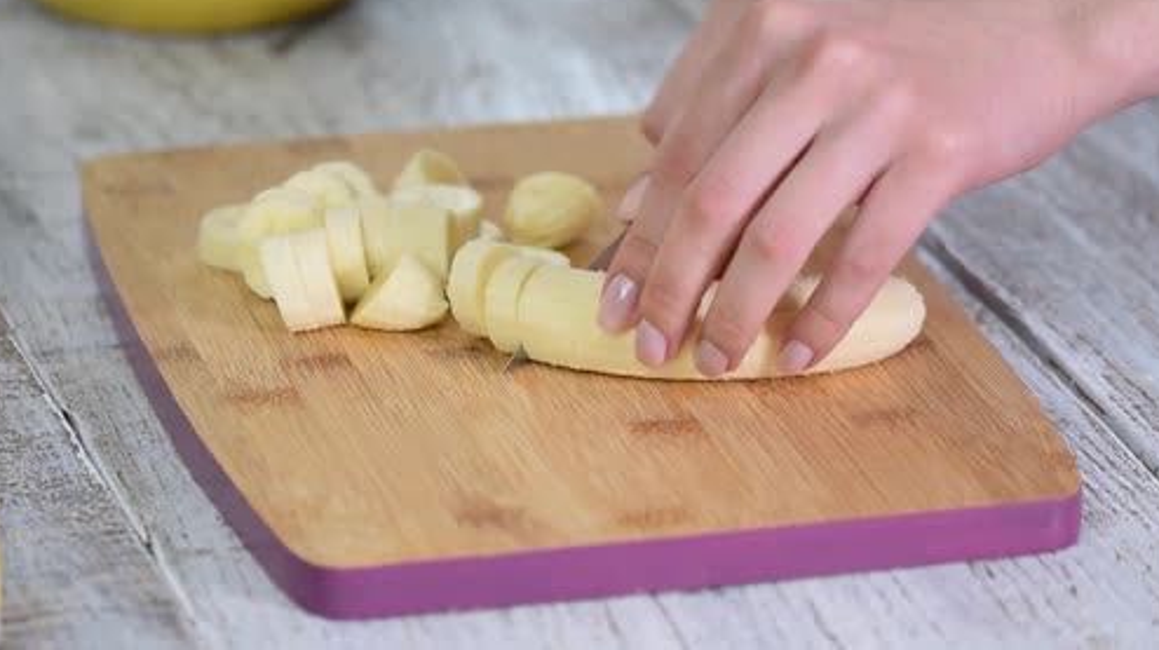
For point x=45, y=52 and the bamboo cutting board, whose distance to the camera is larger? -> The more distant is point x=45, y=52.
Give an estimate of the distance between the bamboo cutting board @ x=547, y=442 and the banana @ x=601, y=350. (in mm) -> My estimate is 38 millimetres.
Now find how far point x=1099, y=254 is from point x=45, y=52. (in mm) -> They're about 407 millimetres apart.
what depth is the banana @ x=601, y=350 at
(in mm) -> 794 millimetres from the camera.
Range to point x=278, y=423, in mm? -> 778 millimetres, roughly.
